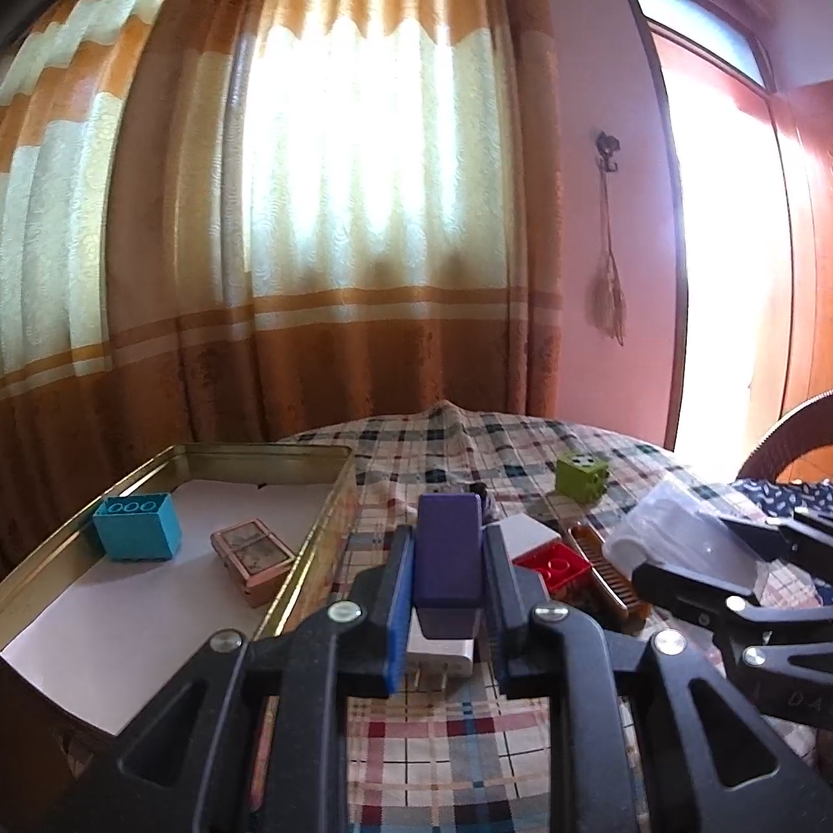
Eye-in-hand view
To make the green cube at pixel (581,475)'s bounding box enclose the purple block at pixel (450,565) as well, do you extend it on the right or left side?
Left

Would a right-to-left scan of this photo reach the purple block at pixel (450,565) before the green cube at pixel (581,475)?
No

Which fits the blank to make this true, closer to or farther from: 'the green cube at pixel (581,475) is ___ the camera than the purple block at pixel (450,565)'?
Farther from

